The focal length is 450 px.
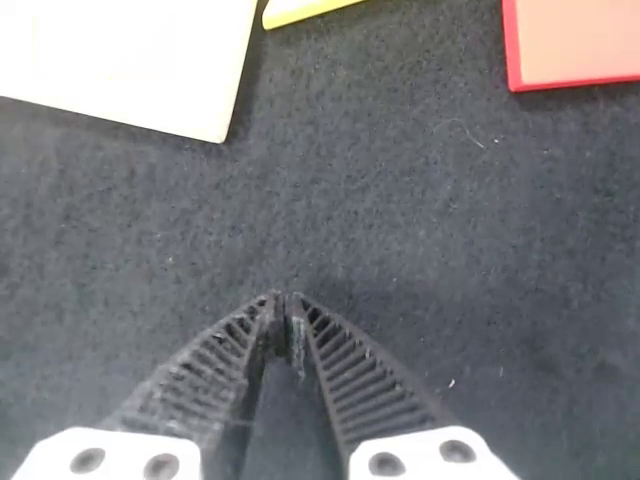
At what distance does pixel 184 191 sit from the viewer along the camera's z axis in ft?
0.455

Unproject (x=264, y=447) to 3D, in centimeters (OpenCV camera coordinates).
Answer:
(-1.5, 6.3, 13.5)

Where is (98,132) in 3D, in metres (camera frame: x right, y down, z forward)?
(-0.065, -0.031, 0.138)

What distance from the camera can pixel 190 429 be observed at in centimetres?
8.1

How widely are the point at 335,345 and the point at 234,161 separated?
66mm

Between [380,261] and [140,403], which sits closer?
[140,403]

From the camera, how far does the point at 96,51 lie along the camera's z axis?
0.453 feet

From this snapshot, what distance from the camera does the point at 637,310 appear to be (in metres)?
0.139

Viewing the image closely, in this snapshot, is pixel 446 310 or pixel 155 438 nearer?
pixel 155 438

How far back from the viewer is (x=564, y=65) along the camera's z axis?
140mm

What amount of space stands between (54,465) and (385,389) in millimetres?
58

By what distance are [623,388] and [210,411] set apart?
12.6 cm

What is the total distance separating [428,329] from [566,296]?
4.4 centimetres

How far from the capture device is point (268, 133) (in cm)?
14.0

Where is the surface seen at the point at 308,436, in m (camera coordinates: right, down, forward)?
(-0.002, 0.060, 0.134)

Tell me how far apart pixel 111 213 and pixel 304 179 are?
0.195 feet

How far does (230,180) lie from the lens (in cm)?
13.9

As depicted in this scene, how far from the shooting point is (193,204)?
0.455ft

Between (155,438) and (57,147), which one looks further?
(57,147)

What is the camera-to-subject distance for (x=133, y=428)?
81mm

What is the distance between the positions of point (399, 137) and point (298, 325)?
0.066 meters
